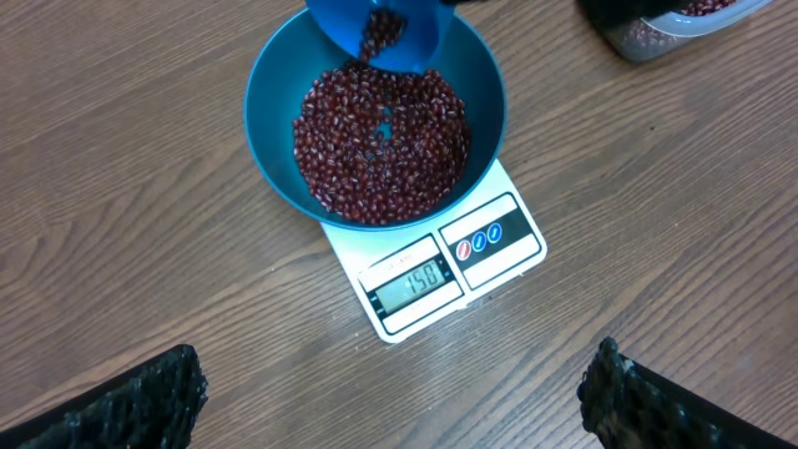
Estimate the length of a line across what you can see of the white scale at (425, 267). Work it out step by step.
Physical size ≈ 15.3 cm
Opposite edges: (353, 287), (521, 201)
Size in the image = √((521 − 353)² + (287 − 201)²) = 189 px
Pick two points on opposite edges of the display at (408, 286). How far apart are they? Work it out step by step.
Physical size ≈ 5.2 cm
Opposite edges: (381, 302), (439, 270)
Size in the image = √((439 − 381)² + (302 − 270)²) = 66 px
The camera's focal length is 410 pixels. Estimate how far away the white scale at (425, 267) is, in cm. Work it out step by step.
Distance = focal length × physical size ÷ size in the image = 410 × 15.3 ÷ 189 = 33.2 cm
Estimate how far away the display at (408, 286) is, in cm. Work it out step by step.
Distance = focal length × physical size ÷ size in the image = 410 × 5.2 ÷ 66 = 32.3 cm
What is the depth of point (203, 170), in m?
0.356
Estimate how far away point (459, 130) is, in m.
0.307
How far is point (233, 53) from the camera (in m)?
0.382
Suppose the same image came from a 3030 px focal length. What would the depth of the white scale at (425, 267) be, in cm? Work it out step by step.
Distance = focal length × physical size ÷ size in the image = 3030 × 15.3 ÷ 189 = 245.3 cm
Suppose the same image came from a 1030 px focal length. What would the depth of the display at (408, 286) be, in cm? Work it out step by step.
Distance = focal length × physical size ÷ size in the image = 1030 × 5.2 ÷ 66 = 81.2 cm
